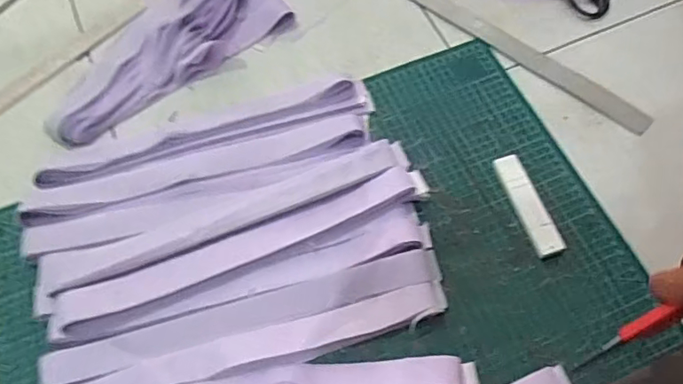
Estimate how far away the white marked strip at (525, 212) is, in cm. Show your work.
Edges: (503, 156), (554, 256)
Physical span ≈ 11.6 cm
Span in the image = √((554 − 503)² + (256 − 156)²) = 112 px
Focal length ≈ 540 px
Depth = focal length × physical span / span in the image = 540 × 11.6 / 112 = 55.9 cm
